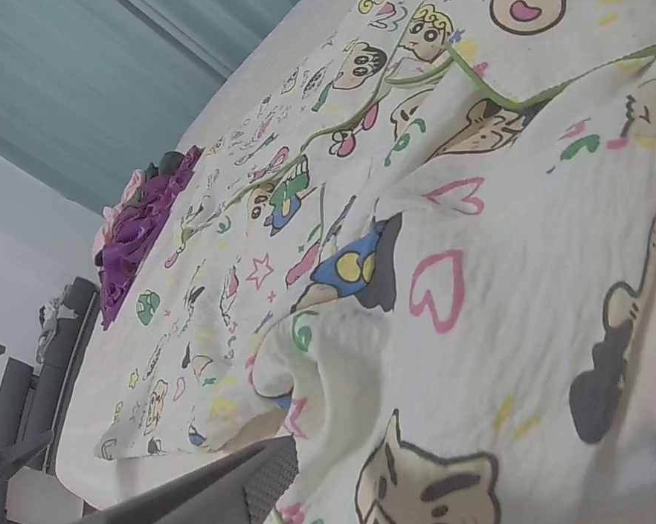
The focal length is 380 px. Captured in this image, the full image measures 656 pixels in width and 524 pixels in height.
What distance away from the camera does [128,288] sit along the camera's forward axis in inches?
30.53

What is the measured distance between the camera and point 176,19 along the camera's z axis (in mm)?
1586

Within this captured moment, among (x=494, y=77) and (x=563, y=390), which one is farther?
(x=494, y=77)

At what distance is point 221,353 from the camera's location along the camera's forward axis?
24.5 cm

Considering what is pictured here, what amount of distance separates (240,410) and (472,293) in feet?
0.340

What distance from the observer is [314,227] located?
23.2 cm

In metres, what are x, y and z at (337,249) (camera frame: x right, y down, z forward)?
(0.004, -0.005, 0.168)

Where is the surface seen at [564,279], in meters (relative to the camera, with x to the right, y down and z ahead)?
(0.055, 0.004, 0.078)

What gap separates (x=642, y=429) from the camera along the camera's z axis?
0.207 ft

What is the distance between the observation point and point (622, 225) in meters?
0.073

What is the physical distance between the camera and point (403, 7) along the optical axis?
29.3cm

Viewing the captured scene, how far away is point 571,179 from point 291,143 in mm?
288

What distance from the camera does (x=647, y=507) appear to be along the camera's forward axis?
5.7cm

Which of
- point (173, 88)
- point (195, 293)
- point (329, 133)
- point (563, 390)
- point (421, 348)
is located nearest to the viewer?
point (563, 390)

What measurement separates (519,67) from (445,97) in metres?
0.032

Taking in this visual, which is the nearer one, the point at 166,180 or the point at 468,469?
the point at 468,469

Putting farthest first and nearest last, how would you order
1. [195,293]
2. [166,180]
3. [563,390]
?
[166,180]
[195,293]
[563,390]

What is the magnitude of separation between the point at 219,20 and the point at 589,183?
74.50 inches

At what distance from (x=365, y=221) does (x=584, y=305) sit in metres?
0.094

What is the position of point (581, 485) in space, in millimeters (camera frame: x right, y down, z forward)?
(56, 55, 70)

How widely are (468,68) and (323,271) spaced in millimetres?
92

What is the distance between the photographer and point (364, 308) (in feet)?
0.435

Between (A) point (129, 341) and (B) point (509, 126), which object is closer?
(B) point (509, 126)
